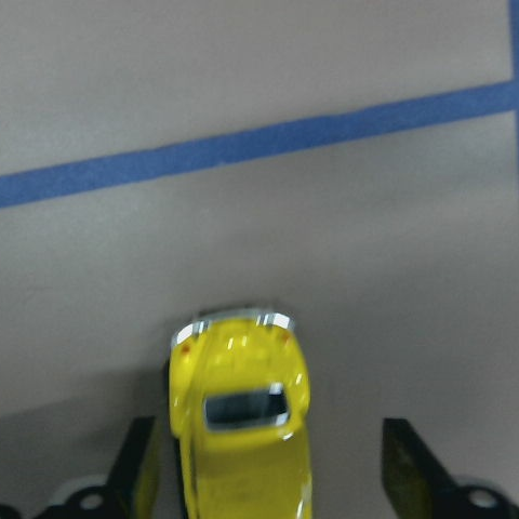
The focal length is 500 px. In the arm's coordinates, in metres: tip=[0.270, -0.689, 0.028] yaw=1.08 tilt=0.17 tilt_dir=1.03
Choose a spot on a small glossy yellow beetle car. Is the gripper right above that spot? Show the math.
Small glossy yellow beetle car: pixel (239, 386)
Where the gripper would land: (264, 435)
Gap right in the image ≈ -0.008 m
Gap up in the image ≈ 0.016 m
Image right, in the arm's axes = (cos(yaw), sin(yaw)) = (cos(1.08), sin(1.08)) = (0.471, 0.882)
Image up, in the arm's axes = (-sin(yaw), cos(yaw)) = (-0.882, 0.471)
Move = gap right · image right + gap up · image up = -0.008 · (0.471, 0.882) + 0.016 · (-0.882, 0.471) = (-0.018, 0.000) m
Target = tip + move = (0.270, -0.689) + (-0.018, 0.000) = (0.252, -0.689) m
Length of the move = √((-0.018)² + 0.000²) = 0.018 m
Lined up (within 0.02 m)? 0.018 < 0.02, so yes
